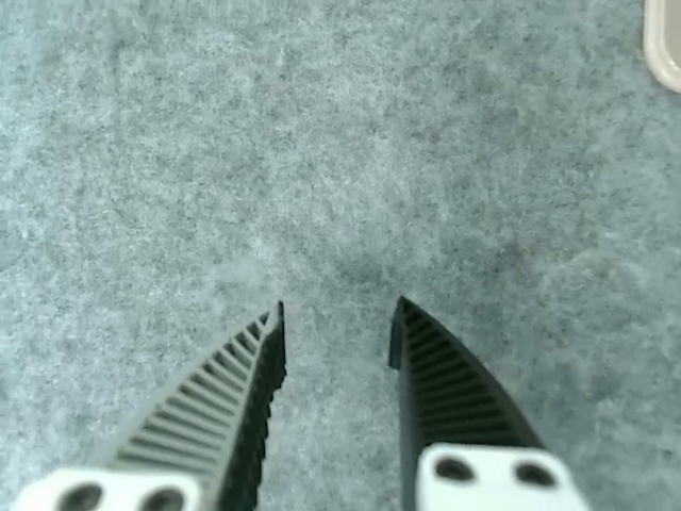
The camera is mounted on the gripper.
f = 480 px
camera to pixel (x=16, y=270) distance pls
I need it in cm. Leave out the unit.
15.2
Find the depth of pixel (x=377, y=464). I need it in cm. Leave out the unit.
15.2
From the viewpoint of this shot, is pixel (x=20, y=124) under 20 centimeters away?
Yes.
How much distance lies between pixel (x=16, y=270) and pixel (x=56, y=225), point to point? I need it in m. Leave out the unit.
0.019
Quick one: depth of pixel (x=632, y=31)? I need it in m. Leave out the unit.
0.155
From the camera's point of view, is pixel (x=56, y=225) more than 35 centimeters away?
No.
